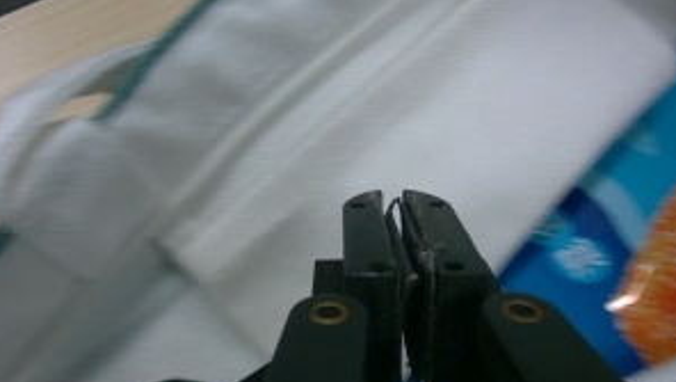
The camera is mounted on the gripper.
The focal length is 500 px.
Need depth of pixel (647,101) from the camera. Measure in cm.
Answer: 17.7 centimetres
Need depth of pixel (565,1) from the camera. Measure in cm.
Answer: 19.3 centimetres
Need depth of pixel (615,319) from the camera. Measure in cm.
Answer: 14.7 centimetres
